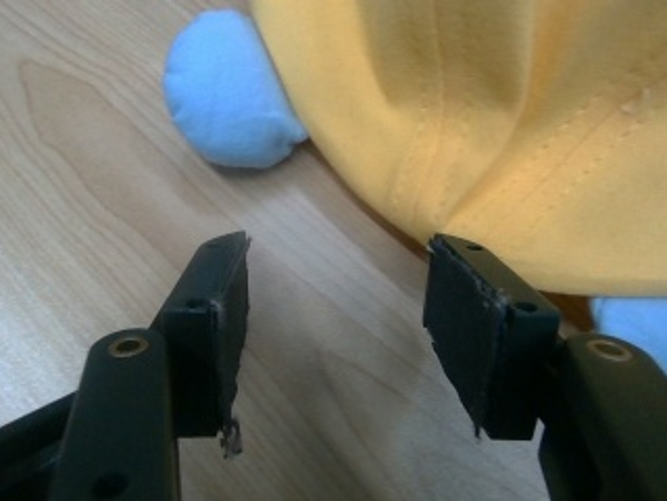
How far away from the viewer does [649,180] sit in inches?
4.00

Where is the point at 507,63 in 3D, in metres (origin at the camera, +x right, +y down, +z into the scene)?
(0.038, -0.041, 0.103)

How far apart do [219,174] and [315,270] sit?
0.039m

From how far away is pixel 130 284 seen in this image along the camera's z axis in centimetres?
11.0

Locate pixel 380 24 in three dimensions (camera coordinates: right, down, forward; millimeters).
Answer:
(10, -49, 99)

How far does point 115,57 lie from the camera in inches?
5.52

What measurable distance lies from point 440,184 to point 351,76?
0.098ft

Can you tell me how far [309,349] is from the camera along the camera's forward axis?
0.362 ft

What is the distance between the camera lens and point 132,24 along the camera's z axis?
14.8cm

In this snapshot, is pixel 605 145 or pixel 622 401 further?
pixel 605 145

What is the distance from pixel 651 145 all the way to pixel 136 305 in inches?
4.76

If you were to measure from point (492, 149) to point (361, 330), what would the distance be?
0.052 metres

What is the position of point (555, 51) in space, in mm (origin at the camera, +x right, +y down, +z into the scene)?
(47, -42, 100)

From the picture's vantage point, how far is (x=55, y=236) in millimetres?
112

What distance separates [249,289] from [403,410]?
47 mm

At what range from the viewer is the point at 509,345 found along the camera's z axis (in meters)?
0.071

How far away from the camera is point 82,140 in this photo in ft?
0.410

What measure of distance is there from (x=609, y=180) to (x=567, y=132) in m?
0.013

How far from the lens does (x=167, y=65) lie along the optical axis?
0.112 meters

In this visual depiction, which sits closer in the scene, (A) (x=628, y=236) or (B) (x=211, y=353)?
(B) (x=211, y=353)
